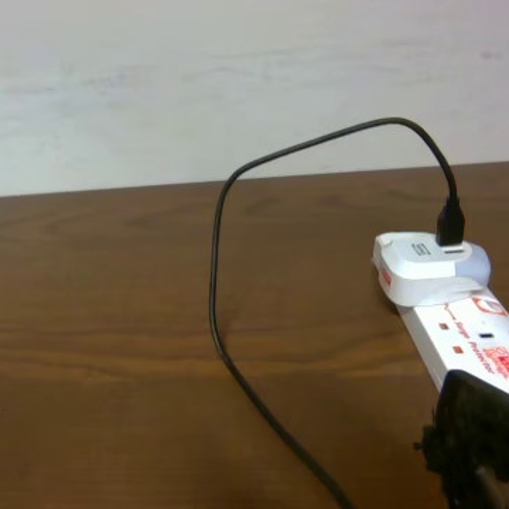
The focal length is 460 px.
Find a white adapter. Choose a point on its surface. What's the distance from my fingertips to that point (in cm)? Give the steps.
Where the fingertips would meet: pixel (195, 420), depth ~ 9.5 cm
White adapter: pixel (431, 273), depth ~ 31.6 cm
Ahead = object depth - fingertip depth = 31.6 - 9.5 = 22.1 cm
Right of the fingertips ~ 16.3 cm
Down from the fingertips ~ -2.0 cm
Straight-line distance = sqrt(ahead**2 + right**2 + down**2) = sqrt(22.1**2 + 16.3**2 + (-2.0)**2) = 27.5 cm
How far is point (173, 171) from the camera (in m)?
0.623
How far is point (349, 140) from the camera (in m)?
0.585
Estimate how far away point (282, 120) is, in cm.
57.7
